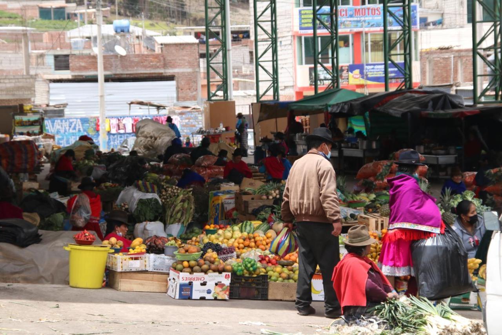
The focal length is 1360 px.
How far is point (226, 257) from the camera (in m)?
15.672
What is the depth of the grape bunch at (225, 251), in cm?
1575.8
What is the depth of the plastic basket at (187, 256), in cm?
1470.3
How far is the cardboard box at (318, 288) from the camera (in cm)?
1462.5
